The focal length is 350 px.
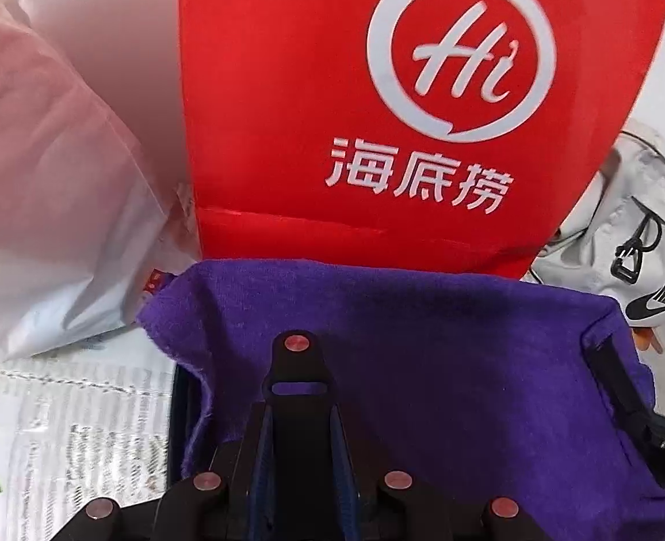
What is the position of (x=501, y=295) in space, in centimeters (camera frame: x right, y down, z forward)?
(11.1, 1.3, 21.3)

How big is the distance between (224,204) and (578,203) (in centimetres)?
25.3

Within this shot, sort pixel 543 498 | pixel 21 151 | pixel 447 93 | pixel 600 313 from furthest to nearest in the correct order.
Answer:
1. pixel 600 313
2. pixel 543 498
3. pixel 447 93
4. pixel 21 151

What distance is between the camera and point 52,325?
12.9cm

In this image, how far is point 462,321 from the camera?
21.6 centimetres

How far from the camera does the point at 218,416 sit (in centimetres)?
14.2

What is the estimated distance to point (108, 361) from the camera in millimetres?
160

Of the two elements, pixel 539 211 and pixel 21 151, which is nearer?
pixel 21 151

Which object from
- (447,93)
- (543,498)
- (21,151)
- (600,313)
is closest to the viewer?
(21,151)

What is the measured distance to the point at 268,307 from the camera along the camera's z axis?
179 millimetres

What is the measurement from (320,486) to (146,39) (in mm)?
243

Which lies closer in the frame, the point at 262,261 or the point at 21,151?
the point at 21,151

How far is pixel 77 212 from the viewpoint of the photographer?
0.395 feet

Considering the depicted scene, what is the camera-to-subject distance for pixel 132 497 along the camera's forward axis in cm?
11.9

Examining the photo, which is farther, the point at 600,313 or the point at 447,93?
the point at 600,313

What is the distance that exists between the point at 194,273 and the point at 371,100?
0.113 metres

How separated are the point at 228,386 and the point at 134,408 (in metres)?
0.053

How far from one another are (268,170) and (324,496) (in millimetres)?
138

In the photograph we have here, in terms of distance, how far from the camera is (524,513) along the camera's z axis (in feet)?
0.191

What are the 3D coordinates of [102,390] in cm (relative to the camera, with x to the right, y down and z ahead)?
(-12.0, 5.9, 14.9)

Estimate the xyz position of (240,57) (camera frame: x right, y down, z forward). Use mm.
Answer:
(-33, -85, 117)

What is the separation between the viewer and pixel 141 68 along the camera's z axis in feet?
0.553

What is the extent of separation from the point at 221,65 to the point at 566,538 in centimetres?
30.9
